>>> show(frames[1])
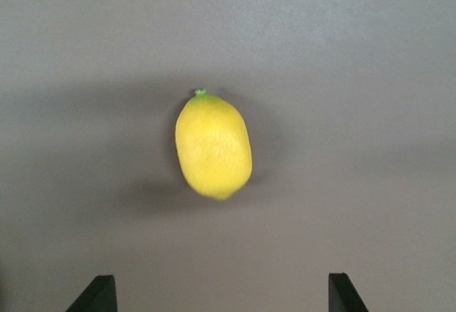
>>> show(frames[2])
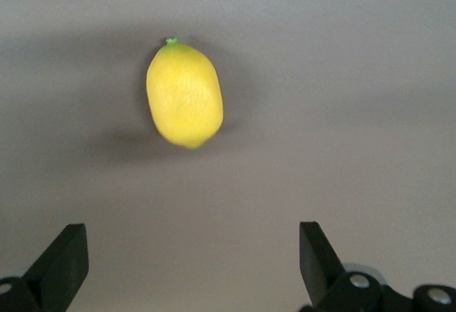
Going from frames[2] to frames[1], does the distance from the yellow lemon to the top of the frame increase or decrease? increase
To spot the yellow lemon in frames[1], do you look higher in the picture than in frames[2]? no
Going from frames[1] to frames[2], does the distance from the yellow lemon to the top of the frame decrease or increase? decrease
